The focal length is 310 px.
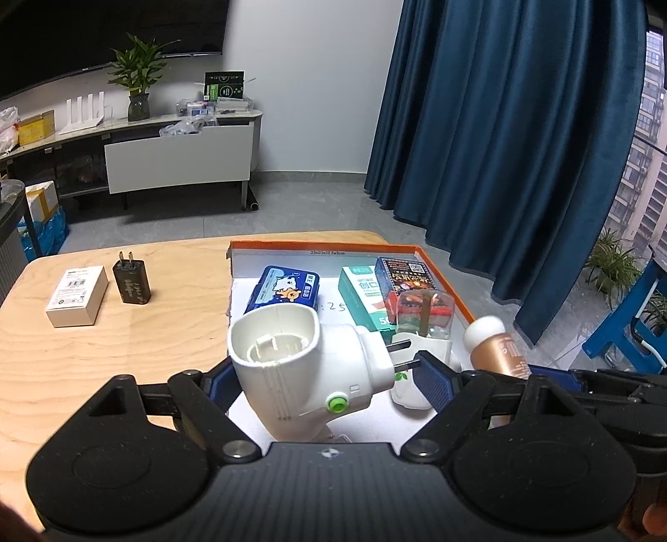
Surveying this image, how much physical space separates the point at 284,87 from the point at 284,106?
105 mm

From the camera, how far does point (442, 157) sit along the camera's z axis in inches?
51.28

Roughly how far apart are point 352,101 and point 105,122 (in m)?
1.309

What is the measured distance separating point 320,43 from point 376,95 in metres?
0.451

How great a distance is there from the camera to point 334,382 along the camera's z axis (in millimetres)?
119

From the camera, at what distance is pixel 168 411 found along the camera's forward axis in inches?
3.52

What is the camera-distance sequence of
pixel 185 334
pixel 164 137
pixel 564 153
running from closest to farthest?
pixel 185 334 < pixel 564 153 < pixel 164 137

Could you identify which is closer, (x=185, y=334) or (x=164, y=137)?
(x=185, y=334)

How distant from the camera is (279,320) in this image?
0.139 metres

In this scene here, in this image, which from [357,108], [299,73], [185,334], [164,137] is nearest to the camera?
[185,334]

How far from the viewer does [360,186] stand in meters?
1.876

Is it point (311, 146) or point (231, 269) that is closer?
point (231, 269)

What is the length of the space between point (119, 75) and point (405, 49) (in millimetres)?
1422

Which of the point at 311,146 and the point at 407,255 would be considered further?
the point at 311,146

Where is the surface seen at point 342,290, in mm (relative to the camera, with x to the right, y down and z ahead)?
(12, 5, 348)

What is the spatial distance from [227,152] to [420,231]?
3.179 ft

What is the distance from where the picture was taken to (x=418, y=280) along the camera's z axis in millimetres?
315

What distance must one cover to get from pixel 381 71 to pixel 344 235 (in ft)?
4.920

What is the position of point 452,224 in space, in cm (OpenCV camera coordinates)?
(52.9, -27.1, 129.3)

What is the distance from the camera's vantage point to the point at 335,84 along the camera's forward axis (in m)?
1.444

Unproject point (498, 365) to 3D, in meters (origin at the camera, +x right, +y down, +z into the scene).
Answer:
(0.105, 0.050, 0.173)

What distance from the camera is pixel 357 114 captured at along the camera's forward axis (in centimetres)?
159.3

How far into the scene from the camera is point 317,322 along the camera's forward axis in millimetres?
124
